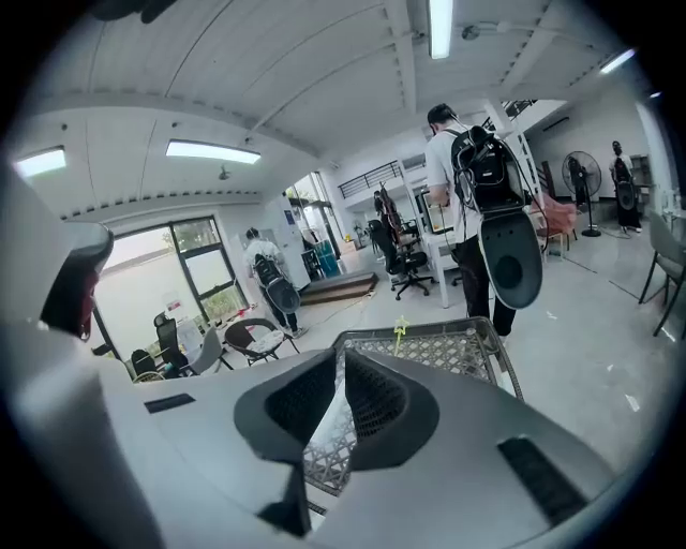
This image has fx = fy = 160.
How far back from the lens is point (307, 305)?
318 cm

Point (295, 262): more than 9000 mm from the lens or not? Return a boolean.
false

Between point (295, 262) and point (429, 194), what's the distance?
305 cm

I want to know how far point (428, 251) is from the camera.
216 cm

